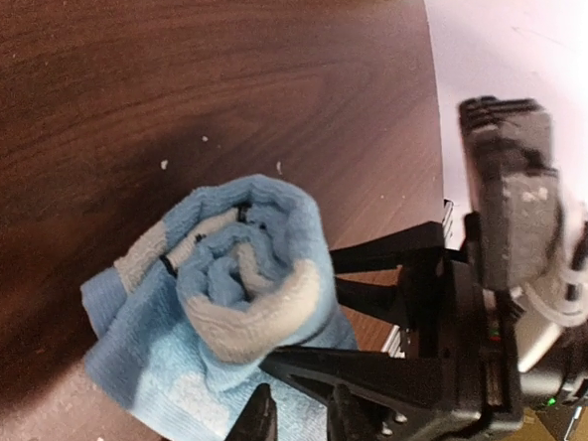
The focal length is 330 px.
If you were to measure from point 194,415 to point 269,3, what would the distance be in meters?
0.19

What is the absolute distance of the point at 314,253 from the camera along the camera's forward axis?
9.7 centimetres

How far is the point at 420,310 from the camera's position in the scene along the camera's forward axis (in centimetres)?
16.6

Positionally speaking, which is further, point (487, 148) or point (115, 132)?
point (115, 132)

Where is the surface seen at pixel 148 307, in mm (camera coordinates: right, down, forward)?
(-45, 27, 94)

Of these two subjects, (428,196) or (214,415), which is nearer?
(214,415)

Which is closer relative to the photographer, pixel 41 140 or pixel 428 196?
pixel 41 140

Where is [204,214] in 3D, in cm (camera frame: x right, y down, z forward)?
(-3.2, -0.2, 11.7)

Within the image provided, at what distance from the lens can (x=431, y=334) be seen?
151mm

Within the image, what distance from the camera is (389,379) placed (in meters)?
0.10

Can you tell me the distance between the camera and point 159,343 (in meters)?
0.10

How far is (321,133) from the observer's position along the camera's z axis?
196mm

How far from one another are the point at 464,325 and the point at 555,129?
1.620ft

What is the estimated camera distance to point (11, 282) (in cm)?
7.2

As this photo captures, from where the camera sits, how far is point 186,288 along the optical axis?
9.6cm

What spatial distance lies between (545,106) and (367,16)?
1.218ft

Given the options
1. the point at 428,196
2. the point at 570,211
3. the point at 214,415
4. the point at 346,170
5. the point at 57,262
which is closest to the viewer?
the point at 570,211

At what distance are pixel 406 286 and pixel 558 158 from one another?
477 millimetres

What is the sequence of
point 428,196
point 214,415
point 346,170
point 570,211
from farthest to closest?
point 428,196, point 346,170, point 214,415, point 570,211

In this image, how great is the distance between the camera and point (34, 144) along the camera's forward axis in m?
0.07

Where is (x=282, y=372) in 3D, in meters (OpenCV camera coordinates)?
(-0.005, 0.062, 0.127)

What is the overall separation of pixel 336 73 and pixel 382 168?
10.5cm

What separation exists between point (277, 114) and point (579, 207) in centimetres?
13.7
